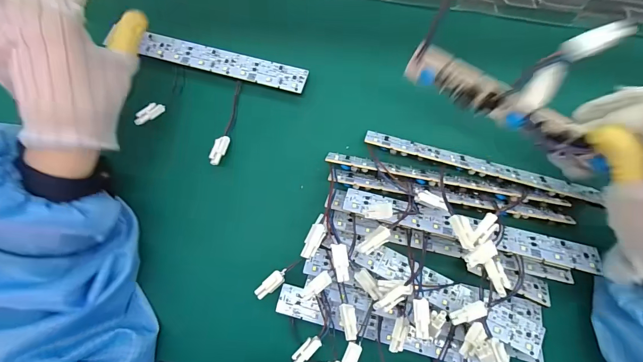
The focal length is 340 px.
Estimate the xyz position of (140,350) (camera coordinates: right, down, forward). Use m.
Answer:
(-0.154, 0.144, 0.291)

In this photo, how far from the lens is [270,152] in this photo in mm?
328

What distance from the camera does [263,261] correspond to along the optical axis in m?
0.32

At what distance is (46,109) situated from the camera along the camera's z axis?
225 millimetres

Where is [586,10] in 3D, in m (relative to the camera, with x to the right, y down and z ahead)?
(0.214, -0.137, 0.276)

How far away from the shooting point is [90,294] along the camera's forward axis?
0.26 metres

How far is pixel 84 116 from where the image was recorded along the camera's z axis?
233 millimetres

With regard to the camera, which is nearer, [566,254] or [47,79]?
[47,79]

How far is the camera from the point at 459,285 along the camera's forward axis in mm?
273

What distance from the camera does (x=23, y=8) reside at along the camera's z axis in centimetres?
21.6

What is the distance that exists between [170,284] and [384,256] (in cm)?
20.1

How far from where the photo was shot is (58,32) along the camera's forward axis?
0.22 meters

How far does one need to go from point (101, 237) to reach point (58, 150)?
73mm

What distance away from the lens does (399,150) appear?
0.28 meters

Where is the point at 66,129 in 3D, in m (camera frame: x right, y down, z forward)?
(-0.171, -0.035, 0.229)

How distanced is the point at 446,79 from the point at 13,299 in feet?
1.14

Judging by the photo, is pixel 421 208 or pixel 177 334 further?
pixel 177 334

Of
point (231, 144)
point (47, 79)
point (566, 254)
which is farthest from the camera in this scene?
point (231, 144)

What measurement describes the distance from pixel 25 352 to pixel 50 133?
16.0 centimetres

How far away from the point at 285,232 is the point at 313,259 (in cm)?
4.7

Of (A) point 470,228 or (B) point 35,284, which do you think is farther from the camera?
(B) point 35,284

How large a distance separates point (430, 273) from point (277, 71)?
215 mm

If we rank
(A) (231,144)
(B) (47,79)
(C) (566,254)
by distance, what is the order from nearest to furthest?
(B) (47,79) < (C) (566,254) < (A) (231,144)
